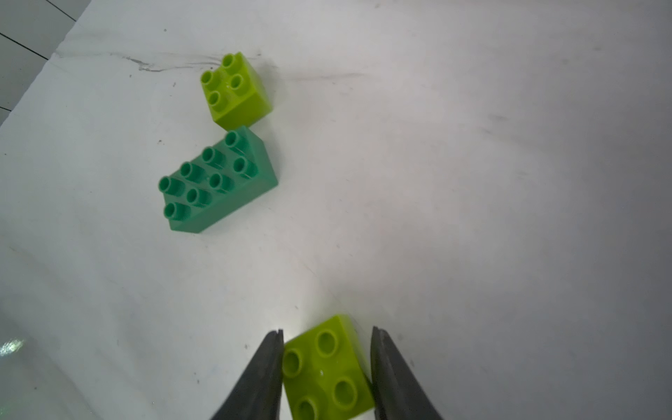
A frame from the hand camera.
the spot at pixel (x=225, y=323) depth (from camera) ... 13.4 cm
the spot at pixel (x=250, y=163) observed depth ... 12.1 cm
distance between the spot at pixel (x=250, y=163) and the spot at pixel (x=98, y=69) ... 22.0 cm
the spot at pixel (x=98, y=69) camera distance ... 21.7 cm
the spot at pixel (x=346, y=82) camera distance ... 13.8 cm
